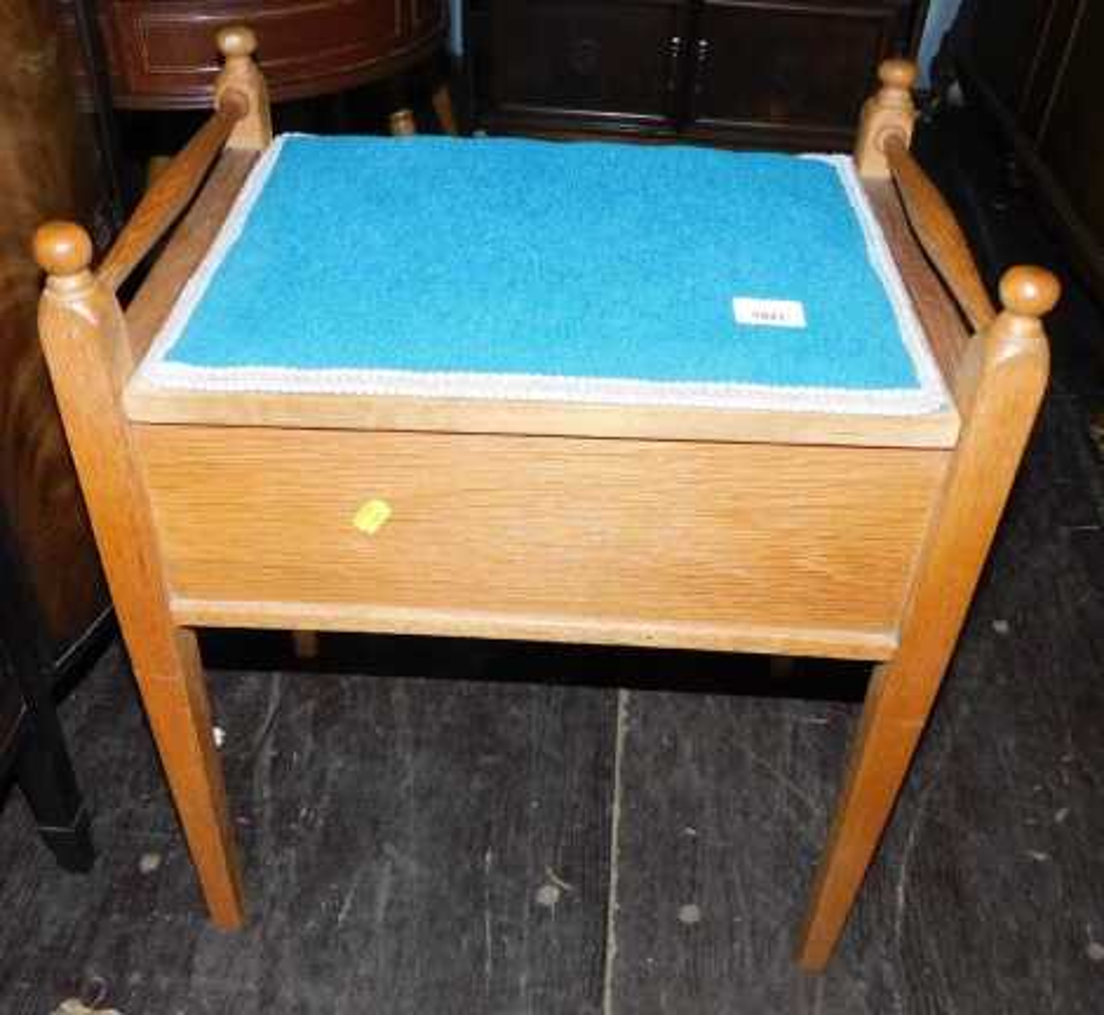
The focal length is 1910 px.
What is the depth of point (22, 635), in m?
1.280
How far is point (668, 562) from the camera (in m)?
1.133
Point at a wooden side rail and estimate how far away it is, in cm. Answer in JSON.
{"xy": [919, 189], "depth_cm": 122.0}
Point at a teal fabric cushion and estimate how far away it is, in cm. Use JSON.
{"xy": [548, 278], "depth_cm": 116.1}
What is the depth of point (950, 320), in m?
1.134
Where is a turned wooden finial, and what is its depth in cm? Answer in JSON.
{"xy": [243, 88], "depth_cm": 130.9}
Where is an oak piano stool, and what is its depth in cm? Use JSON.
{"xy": [536, 440], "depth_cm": 108.0}
